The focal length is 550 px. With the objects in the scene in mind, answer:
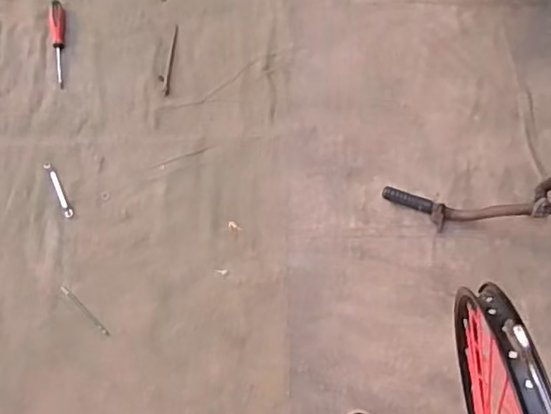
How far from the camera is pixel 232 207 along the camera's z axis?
4.009 ft

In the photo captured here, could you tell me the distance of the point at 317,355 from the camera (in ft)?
3.799

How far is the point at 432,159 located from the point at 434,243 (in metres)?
0.174

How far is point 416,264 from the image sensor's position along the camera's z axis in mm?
1197

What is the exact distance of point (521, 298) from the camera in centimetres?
118.2

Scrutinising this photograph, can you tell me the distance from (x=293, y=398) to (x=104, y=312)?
45.3 cm

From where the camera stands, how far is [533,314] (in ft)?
3.849

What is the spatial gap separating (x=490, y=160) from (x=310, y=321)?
522mm

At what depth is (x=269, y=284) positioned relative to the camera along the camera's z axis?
47.04 inches

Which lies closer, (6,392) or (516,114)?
(6,392)

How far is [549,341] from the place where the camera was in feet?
3.796

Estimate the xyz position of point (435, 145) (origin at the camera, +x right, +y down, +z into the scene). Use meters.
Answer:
(0.324, -0.115, 1.208)

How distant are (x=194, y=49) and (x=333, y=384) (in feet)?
2.655

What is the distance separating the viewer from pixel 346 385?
113.9 cm

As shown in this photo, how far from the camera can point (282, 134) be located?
49.53 inches

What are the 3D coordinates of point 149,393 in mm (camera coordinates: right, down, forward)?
(-275, 409, 1138)

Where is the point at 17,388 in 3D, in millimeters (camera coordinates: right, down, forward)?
(-571, 401, 1133)

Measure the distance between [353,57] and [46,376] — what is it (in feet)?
3.160

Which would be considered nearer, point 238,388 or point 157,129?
point 238,388

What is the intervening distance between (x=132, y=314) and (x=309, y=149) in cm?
53.2
